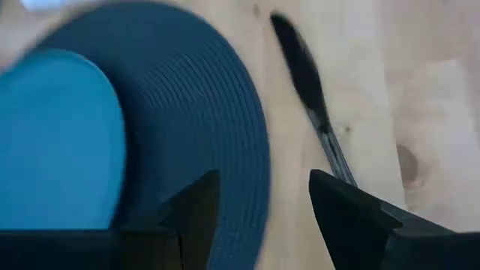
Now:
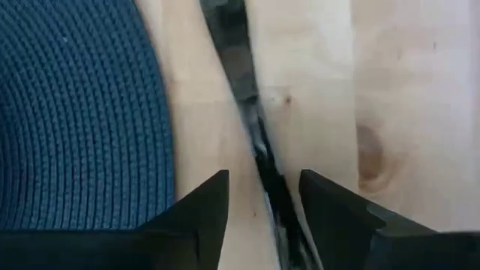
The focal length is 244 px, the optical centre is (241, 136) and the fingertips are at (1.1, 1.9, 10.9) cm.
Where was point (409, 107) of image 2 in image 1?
[432, 133]
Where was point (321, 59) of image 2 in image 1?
[368, 104]
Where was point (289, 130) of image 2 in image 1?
[350, 148]
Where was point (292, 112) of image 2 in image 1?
[351, 137]
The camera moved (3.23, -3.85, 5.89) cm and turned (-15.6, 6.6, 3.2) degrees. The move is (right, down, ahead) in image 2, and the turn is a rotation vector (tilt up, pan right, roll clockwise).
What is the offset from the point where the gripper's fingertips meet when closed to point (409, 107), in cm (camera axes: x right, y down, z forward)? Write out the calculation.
In image 1: (432, 133)
Lens distortion: small
With the camera's turn undone = (432, 133) rotated by (15.6, -6.6, -3.2) degrees = (395, 58)
Shift in y = 58 - 107 = -49 px
Pixels from centre = 58 - 136 = -78 px
Depth = (focal length * move down - pixels from centre * move ahead) / shift = (244 * (-3.85) - (-78) * 5.89) / (-49) = (-939.4 - (-459.42)) / (-49) = -479.98 / (-49) = 9.8 cm
Right of the camera ~ 6.9 cm
Down from the camera ~ -1.2 cm
From the fingertips = (right, down, depth) - fingertips = (6.9, -1.2, 9.8) - (1.1, 1.9, 10.9) = (5.8, -3.1, -1.1) cm
Would the fingertips close on that exact spot? no
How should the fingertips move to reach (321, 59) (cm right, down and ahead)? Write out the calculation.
In image 1: (368, 104)
Lens distortion: small
With the camera's turn undone = (368, 104) rotated by (15.6, -6.6, -3.2) degrees = (339, 29)
Shift in y = 29 - 59 = -30 px
Pixels from centre = 29 - 136 = -107 px
Depth = (focal length * move down - pixels from centre * move ahead) / shift = (244 * (-3.85) - (-107) * 5.89) / (-30) = (-939.4 - (-630.23)) / (-30) = -309.17 / (-30) = 10.3 cm
Right of the camera = (x - centre x) * depth / focal length = (321 - 241) * 10.3 / 244 = 3.4 cm
Down from the camera = (y - centre y) * depth / focal length = (59 - 136) * 10.3 / 244 = -3.3 cm
From the fingertips = (right, down, depth) - fingertips = (3.4, -3.3, 10.3) - (1.1, 1.9, 10.9) = (2.3, -5.2, -0.6) cm
Would the fingertips close on that exact spot? no
